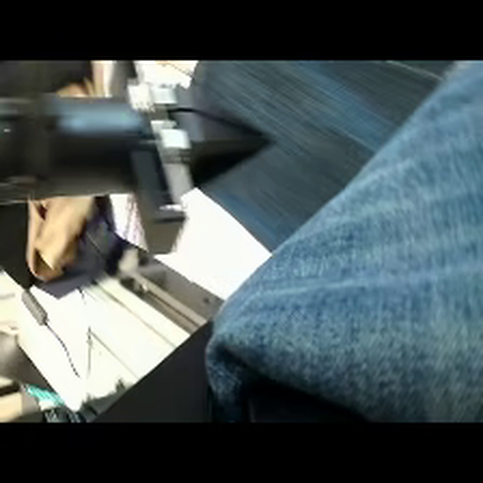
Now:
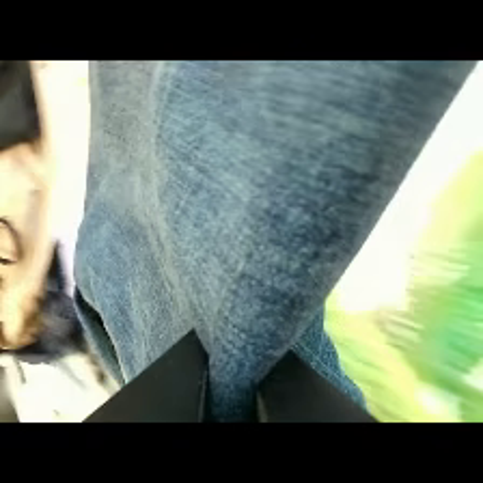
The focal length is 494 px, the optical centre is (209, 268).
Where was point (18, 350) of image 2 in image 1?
[54, 277]
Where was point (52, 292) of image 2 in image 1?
[100, 217]
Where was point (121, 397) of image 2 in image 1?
on the gripper
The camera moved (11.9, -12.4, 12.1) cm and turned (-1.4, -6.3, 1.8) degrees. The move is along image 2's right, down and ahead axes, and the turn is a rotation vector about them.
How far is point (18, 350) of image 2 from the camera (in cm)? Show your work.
Same point in image 1: (54, 277)
Lens distortion: small
Without the rotation = (54, 277) rotated by (1.4, 6.3, -1.8) degrees = (112, 269)
Parallax in x = 112 - 18 = 94 px
Pixels from centre = 112 - 209 = -97 px
Depth = (focal length · move right - pixels from centre · move ahead) / parallax = (494 · 11.9 - (-97) · 12.1) / 94 = (5878.6 - (-1173.7)) / 94 = 7052.3 / 94 = 75.0 cm
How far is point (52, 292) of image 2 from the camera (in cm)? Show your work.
Same point in image 1: (100, 217)
Lens distortion: small
Without the rotation = (100, 217) rotated by (1.4, 6.3, -1.8) degrees = (154, 208)
Parallax in x = 154 - 52 = 102 px
Pixels from centre = 154 - 209 = -55 px
Depth = (focal length · move right - pixels from centre · move ahead) / parallax = (494 · 11.9 - (-55) · 12.1) / 102 = (5878.6 - (-665.5)) / 102 = 6544.1 / 102 = 64.2 cm
